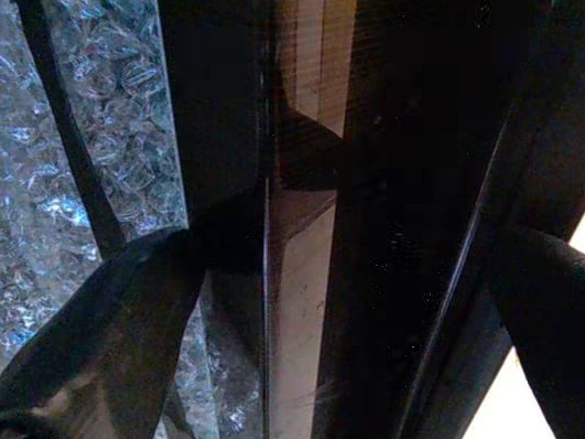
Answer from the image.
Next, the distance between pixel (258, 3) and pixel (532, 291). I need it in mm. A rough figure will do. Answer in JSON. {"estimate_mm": 70}
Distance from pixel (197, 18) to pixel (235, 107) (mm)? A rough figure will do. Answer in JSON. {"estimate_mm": 15}
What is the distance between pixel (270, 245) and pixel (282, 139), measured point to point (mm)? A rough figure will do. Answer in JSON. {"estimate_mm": 22}
